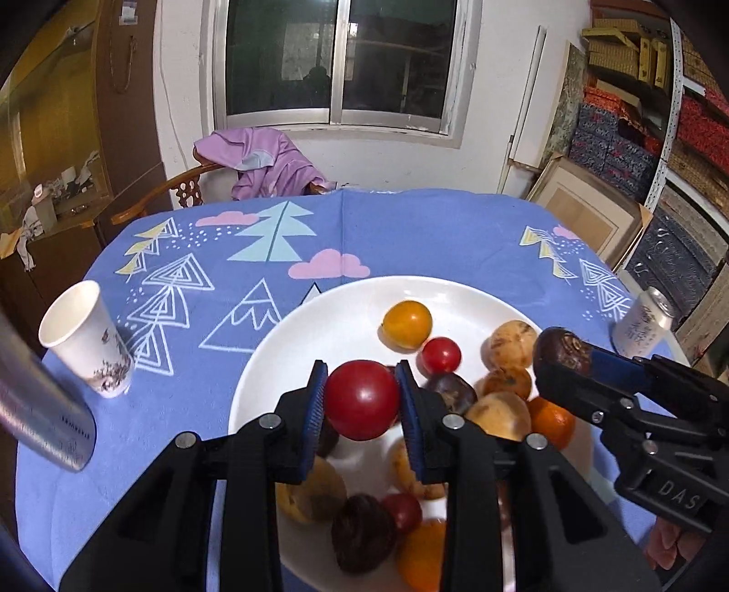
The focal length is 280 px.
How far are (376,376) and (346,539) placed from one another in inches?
3.36

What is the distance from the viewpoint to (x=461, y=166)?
1.212 metres

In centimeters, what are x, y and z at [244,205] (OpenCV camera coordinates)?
(-18.3, -15.0, 39.9)

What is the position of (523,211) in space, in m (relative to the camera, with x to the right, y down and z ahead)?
(0.323, -0.175, 0.467)

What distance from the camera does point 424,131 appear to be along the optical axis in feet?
3.812

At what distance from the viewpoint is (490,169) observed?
4.033 ft

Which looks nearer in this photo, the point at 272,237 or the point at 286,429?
the point at 286,429

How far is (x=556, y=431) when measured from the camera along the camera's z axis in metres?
0.135

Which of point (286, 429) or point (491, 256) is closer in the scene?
point (286, 429)

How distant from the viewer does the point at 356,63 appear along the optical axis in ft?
3.019

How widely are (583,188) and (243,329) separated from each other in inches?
56.54

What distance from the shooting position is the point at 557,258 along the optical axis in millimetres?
368

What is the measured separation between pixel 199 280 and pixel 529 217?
0.553 meters

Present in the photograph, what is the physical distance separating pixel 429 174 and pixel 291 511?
4.510ft

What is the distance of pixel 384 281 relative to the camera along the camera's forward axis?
0.804 ft

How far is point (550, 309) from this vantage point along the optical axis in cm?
28.6

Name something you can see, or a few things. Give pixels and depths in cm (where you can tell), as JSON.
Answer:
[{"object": "blue patterned cloth", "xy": [410, 232], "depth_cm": 36.6}, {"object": "paper cup", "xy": [84, 339]}, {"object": "metal bottle", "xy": [41, 410]}, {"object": "white plate", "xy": [274, 360], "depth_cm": 18.7}, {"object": "round red fruit", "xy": [362, 400], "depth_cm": 9.8}]

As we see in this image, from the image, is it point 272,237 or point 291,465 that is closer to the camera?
point 291,465
